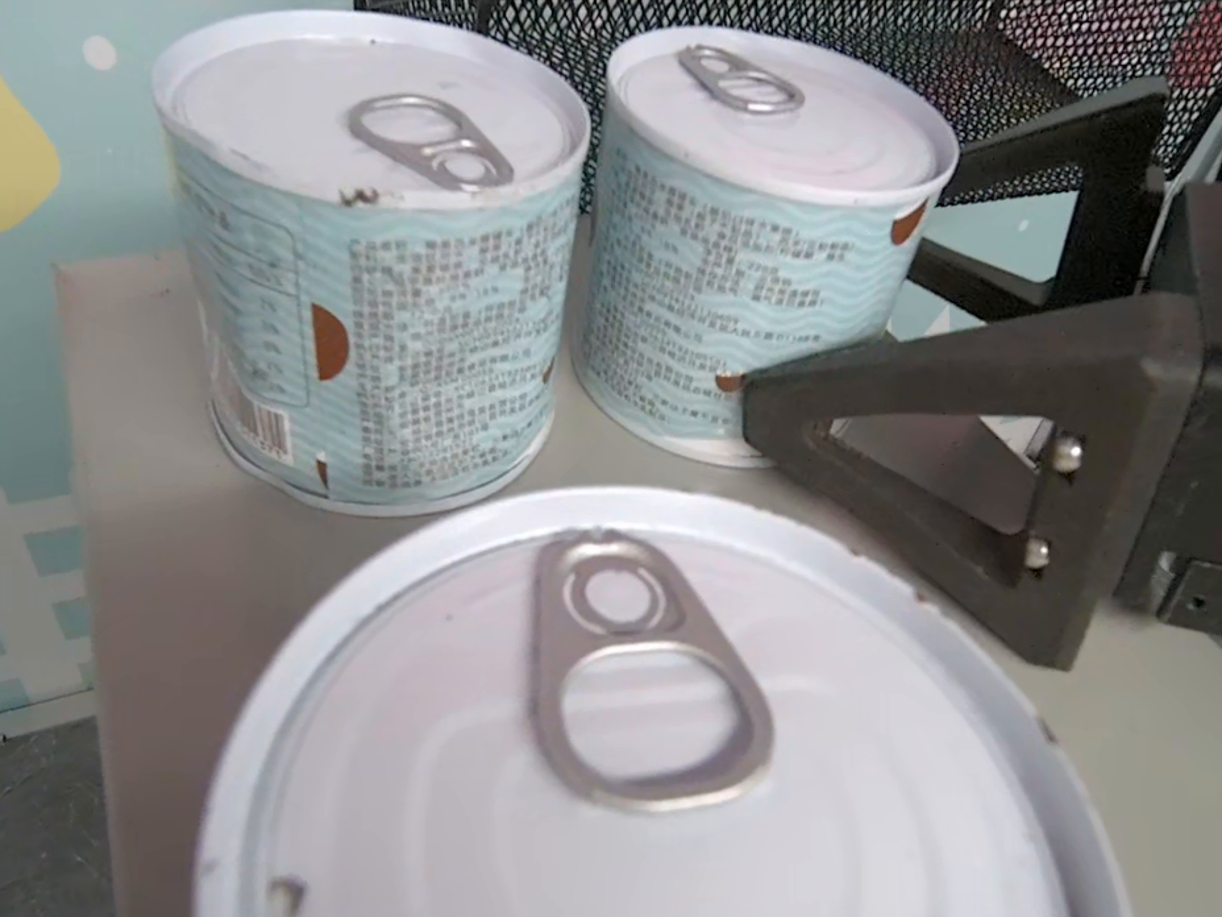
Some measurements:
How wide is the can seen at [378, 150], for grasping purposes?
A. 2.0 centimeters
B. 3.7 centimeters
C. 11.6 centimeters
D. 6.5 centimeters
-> D. 6.5 centimeters
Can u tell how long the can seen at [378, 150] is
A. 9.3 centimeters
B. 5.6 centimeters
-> A. 9.3 centimeters
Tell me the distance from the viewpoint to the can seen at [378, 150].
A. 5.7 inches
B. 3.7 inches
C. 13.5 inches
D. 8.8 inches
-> A. 5.7 inches
